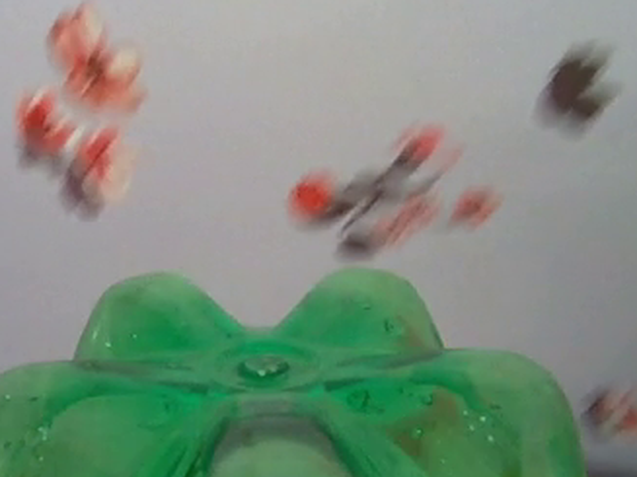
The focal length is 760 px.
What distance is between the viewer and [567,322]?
476 millimetres

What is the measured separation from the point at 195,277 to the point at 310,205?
114mm

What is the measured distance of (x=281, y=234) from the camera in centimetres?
49.6

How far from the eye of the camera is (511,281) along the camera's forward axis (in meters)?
0.470

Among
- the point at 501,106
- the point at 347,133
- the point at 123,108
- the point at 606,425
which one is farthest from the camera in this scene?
the point at 606,425

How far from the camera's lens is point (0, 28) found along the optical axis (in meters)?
0.461

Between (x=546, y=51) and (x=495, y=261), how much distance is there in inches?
5.25

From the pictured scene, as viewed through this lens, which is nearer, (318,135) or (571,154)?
(571,154)

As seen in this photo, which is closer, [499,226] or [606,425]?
[499,226]

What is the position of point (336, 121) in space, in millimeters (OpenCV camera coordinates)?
(9, -67, 439)

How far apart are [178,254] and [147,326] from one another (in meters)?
0.452

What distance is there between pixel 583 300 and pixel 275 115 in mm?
213

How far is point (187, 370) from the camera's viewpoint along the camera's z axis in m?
0.077

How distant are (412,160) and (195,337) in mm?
365

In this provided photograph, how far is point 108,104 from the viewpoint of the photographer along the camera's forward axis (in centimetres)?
47.3

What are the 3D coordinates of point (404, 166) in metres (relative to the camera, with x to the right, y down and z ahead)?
(0.049, -0.042, 0.444)

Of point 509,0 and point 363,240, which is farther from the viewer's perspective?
point 363,240

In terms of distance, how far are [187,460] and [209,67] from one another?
398mm

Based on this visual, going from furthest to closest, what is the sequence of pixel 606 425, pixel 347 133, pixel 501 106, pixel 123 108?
pixel 606 425 > pixel 123 108 > pixel 347 133 > pixel 501 106

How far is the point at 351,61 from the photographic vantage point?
1.361 ft

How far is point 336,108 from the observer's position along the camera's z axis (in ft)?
1.424

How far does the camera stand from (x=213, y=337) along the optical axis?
0.086 meters

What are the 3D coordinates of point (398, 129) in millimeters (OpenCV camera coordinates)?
(44, -61, 432)
